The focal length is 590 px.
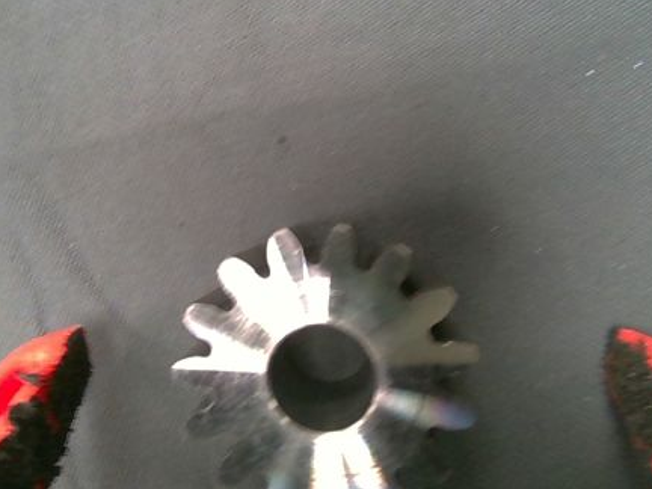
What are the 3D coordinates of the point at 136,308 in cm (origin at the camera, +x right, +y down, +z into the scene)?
(-3.6, 1.2, 11.1)

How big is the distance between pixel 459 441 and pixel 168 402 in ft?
0.177

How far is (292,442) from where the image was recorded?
8.4 centimetres

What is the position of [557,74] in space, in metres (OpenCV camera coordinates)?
(0.041, -0.030, 0.105)

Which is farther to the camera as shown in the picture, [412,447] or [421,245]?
[421,245]

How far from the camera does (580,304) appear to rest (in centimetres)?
10.6

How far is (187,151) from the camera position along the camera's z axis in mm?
108

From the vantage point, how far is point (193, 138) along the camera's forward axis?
10.8 cm

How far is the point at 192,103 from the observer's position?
0.353 ft

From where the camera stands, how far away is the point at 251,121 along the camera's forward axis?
0.352 ft

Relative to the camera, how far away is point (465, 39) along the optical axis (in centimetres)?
10.5

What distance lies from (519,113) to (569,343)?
0.041 m

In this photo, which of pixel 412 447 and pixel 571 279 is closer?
pixel 412 447

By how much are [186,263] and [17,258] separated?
0.034 meters

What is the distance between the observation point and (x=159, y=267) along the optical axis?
0.110 m

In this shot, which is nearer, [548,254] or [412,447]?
[412,447]

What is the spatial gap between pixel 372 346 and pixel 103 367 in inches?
2.26
